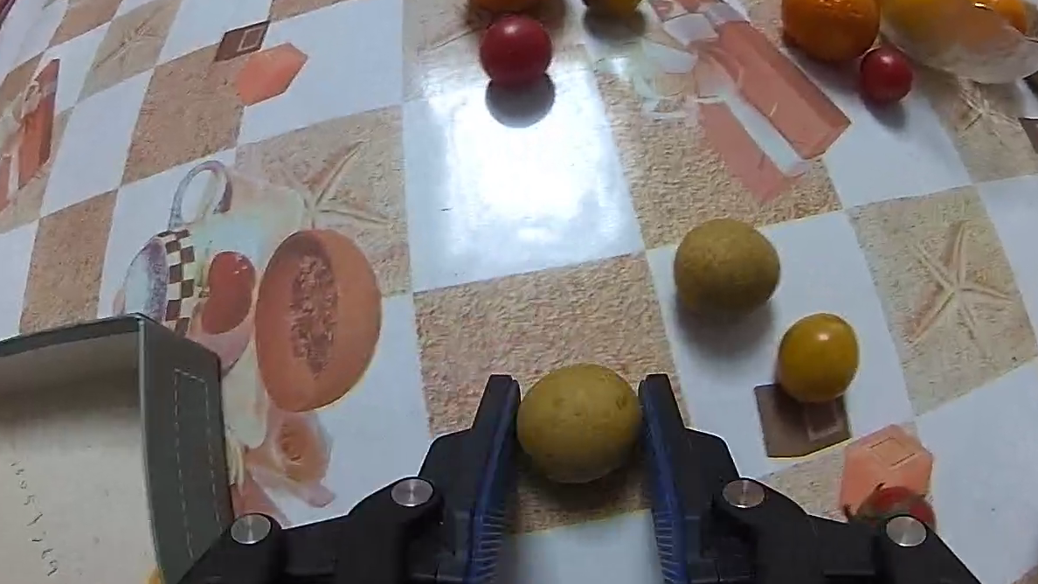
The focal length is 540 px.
Pulling a blind down over this picture from the top, which disappears first: the yellow fruit @ 581,418 or the dark tomato @ 887,74? Return JSON.
Answer:
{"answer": "the dark tomato"}
Working right-to-left across the frame, which of the dark tomato @ 887,74 and the yellow fruit @ 581,418 gets handled last, the yellow fruit @ 581,418 or the dark tomato @ 887,74? Return JSON.
Answer:
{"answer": "the yellow fruit"}
Consider two claims. First: the yellow fruit @ 581,418 is farther from the lens than the dark tomato @ 887,74. Second: the dark tomato @ 887,74 is farther from the lens than the yellow fruit @ 581,418. Which one is wrong, the second claim or the first claim? Return JSON.
Answer:
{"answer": "the first claim"}
Suppose the dark tomato @ 887,74 and the yellow fruit @ 581,418 traded spots. Would the dark tomato @ 887,74 then be nearer the camera than the yellow fruit @ 581,418? Return JSON.
Answer:
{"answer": "yes"}
Which side of the yellow fruit @ 581,418, right or left, should a spoon go if it must sit between the yellow fruit @ 581,418 and the dark tomato @ 887,74 in the picture? Return JSON.
Answer:
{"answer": "right"}
